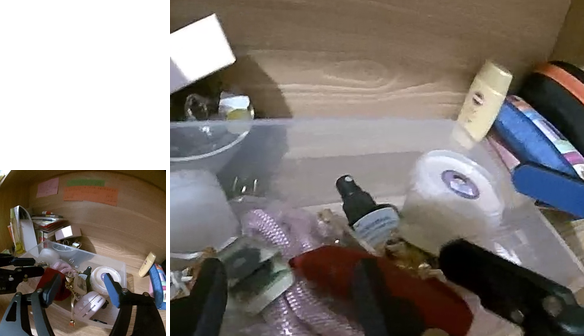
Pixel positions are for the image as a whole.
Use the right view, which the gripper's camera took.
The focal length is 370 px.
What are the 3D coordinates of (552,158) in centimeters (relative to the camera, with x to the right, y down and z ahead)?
(18.7, -1.1, 35.4)

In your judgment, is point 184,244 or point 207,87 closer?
point 184,244

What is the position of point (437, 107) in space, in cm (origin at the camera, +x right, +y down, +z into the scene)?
(7.3, -7.1, 42.5)

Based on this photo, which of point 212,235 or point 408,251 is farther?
point 408,251

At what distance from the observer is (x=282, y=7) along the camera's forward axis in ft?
0.872

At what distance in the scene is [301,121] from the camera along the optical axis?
21.5cm

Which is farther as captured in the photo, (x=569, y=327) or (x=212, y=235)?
(x=212, y=235)

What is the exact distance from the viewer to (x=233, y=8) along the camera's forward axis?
9.69 inches

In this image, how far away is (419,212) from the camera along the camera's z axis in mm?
218

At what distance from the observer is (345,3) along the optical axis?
0.954ft

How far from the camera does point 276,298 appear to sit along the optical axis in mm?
127

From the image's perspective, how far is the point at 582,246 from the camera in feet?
1.166

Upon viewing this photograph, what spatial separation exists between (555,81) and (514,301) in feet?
1.177

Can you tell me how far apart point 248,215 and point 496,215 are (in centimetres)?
15.4

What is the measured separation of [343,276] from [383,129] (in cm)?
13.5

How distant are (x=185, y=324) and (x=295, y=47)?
26.3 cm

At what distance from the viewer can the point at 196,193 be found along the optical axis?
152mm

